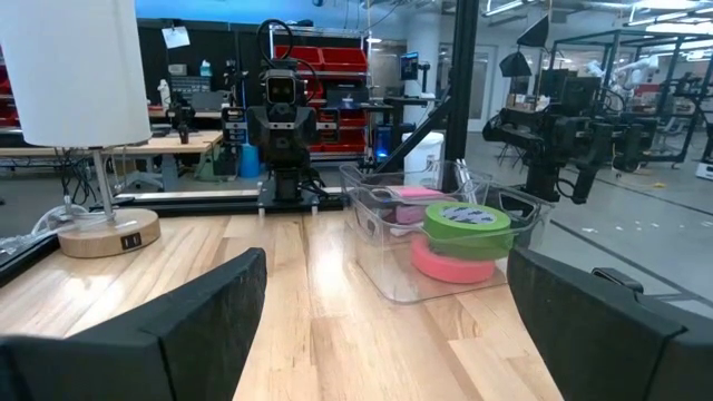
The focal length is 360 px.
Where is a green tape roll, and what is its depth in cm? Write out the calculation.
Pixel: (466, 227)
Edge pixels: (423, 227), (513, 235)
Span in pixels = √((513 − 423)² + (235 − 227)²) = 90 px
Real span ≈ 12.4 cm
Distance = focal length × real span ÷ span in pixels = 360 × 12.4 ÷ 90 = 49.6 cm
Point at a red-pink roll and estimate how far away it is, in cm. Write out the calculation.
Pixel: (449, 269)
Edge pixels: (412, 251), (488, 278)
Span in pixels = √((488 − 412)² + (278 − 251)²) = 81 px
Real span ≈ 11.2 cm
Distance = focal length × real span ÷ span in pixels = 360 × 11.2 ÷ 81 = 49.8 cm
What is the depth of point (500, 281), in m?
0.500
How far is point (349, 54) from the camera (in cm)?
468.9
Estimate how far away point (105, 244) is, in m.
0.546
